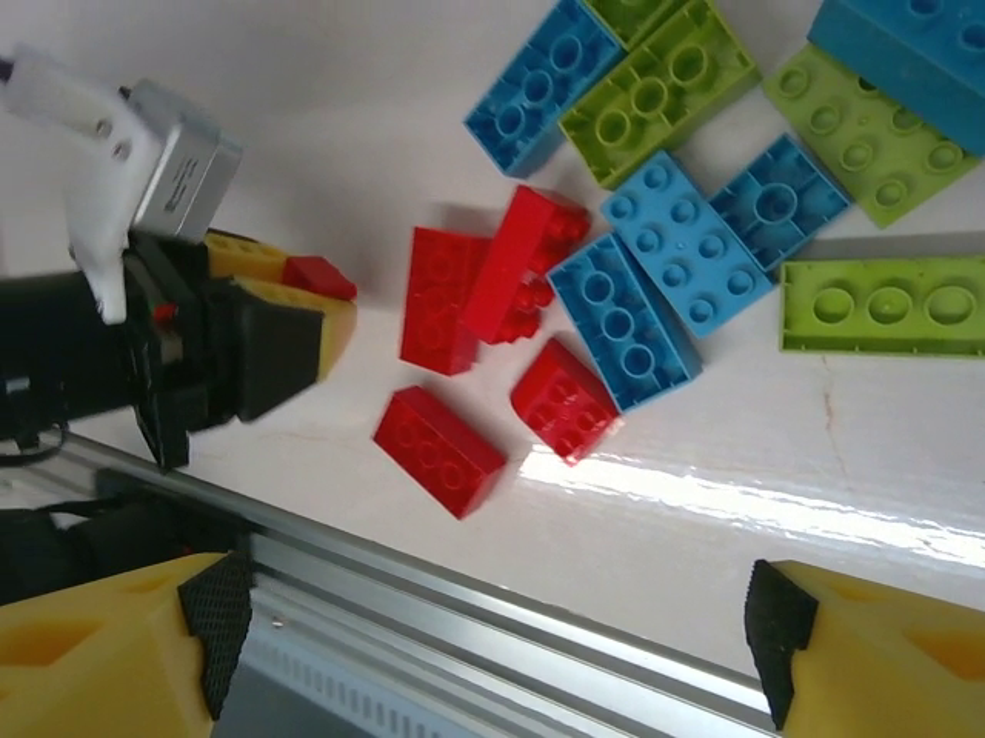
Question: Can you tell me the distance from the gripper's fingers to the big blue brick located at (679, 239)? Use a full sentence.
Answer: Distance from the claw tips to the big blue brick located at (679, 239) is estimated at 0.160 metres.

Question: Determine whether the lime green brick located at (881, 306) is within 0.08 metres of the end-effector fingertips.
Answer: no

